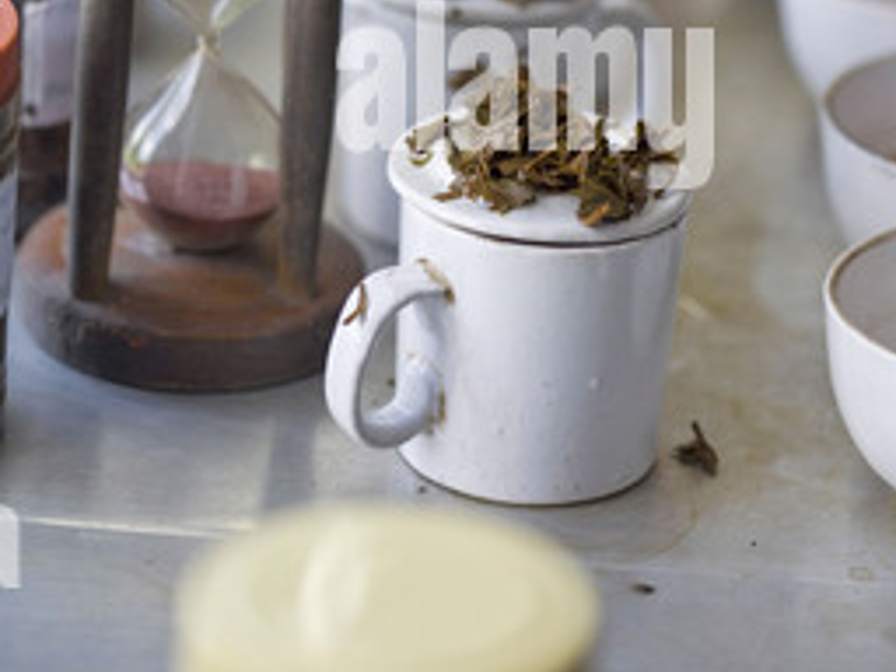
In the real world, how wide is the small white container at [516, 344]?

0.081 m

dist the small white container at [516, 344] to the pile of tea leaves at [551, 155]?

0.046 m

Guess how far the small white container at [516, 344] is from the lens.

1.010 m

